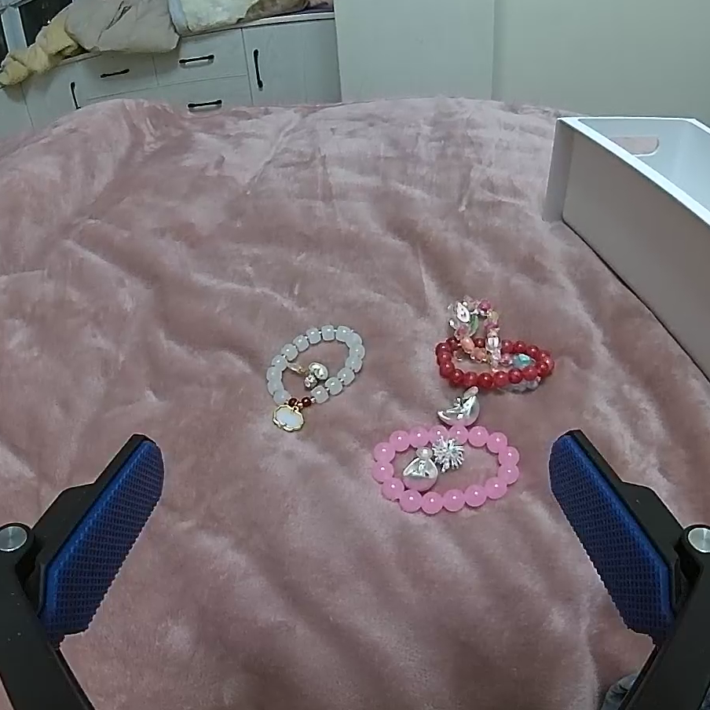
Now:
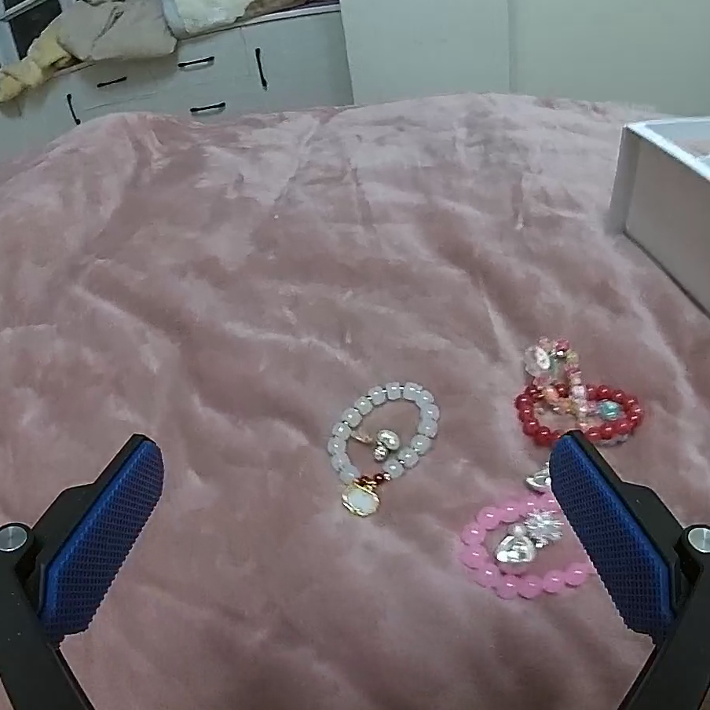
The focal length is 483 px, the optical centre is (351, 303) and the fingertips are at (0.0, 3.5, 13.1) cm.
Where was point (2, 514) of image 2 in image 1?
out of view
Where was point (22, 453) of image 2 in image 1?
[5, 369]
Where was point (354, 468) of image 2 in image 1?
[286, 392]
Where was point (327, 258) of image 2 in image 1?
[287, 227]
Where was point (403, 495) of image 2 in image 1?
[326, 416]
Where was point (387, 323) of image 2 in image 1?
[333, 279]
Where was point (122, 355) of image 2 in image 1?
[102, 296]
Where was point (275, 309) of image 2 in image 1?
[237, 265]
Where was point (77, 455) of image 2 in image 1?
[53, 371]
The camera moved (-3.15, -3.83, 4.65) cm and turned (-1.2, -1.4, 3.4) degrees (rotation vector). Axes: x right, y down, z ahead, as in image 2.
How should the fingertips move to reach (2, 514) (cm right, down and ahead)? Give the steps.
Same point in image 1: out of view, so can't triangulate
Depth by eye ≈ 21.6 cm
Right of the camera ≈ -21.2 cm
Down from the camera ≈ 12.8 cm
From the fingertips = (right, down, depth) - fingertips = (-21.2, 12.8, 21.6) - (0.0, 3.5, 13.1) = (-21.2, 9.3, 8.5) cm
Between the fingers? no
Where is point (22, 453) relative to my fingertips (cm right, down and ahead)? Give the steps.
Same point in image 1: (5, 369)
Lens distortion: too large to triangulate
Depth by eye ≈ 24.7 cm
Right of the camera ≈ -21.2 cm
Down from the camera ≈ 9.7 cm
From the fingertips = (right, down, depth) - fingertips = (-21.2, 9.7, 24.7) - (0.0, 3.5, 13.1) = (-21.2, 6.2, 11.6) cm
Between the fingers? no
